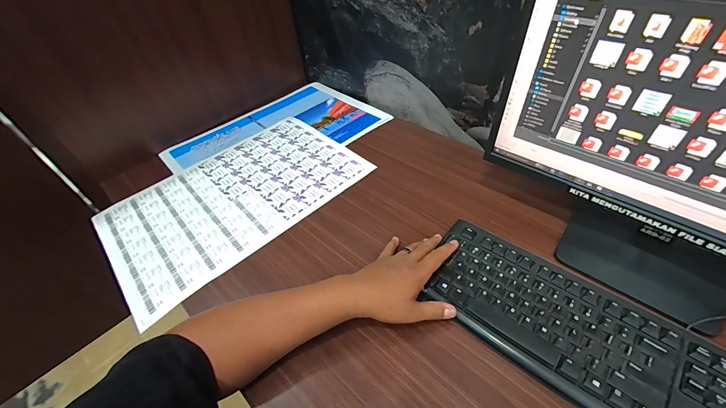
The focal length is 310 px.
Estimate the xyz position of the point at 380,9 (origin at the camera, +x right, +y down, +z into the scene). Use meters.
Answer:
(0.038, -0.413, 0.661)

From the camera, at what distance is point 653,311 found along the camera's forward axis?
0.391m

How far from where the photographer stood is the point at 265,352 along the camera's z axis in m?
0.360

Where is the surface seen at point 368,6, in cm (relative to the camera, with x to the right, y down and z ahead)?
(1.2, -42.8, 67.7)

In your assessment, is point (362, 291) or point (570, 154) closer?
point (362, 291)

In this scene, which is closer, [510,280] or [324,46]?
[510,280]

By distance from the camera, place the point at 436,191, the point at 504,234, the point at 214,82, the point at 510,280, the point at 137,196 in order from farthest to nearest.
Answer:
the point at 214,82, the point at 137,196, the point at 436,191, the point at 504,234, the point at 510,280

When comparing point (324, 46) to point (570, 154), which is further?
point (324, 46)

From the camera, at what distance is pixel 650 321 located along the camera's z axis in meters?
0.372

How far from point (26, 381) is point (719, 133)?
53.51 inches

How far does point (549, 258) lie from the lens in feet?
1.513

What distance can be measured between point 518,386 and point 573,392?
56 mm

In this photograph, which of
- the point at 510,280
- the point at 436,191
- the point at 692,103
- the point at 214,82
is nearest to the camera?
the point at 692,103

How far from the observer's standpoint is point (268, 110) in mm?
880

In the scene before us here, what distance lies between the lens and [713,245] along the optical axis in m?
0.370

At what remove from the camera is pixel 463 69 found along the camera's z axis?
614mm

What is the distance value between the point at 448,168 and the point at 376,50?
0.337 m

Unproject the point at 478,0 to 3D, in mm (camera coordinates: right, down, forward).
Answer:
(194, -340, 522)

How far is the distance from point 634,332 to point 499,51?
46.6cm

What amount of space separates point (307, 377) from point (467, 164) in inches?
19.07

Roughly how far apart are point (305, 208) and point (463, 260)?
299 mm

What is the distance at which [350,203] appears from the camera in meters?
0.586

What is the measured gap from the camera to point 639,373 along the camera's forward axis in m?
0.338
